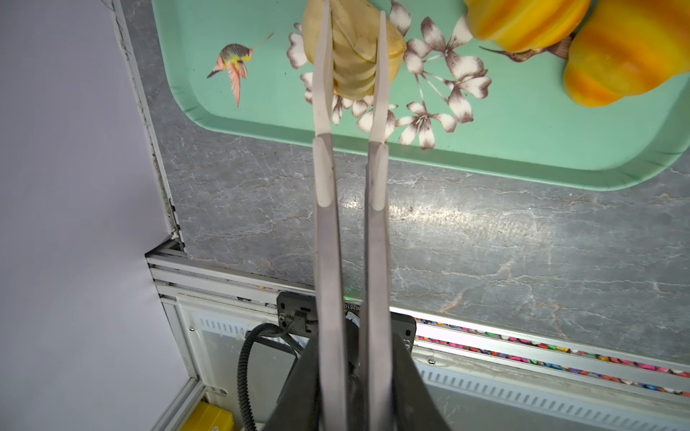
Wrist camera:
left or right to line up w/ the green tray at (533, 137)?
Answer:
right
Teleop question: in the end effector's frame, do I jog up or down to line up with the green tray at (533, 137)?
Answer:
up
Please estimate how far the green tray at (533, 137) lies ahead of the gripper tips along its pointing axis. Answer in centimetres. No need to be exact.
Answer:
15
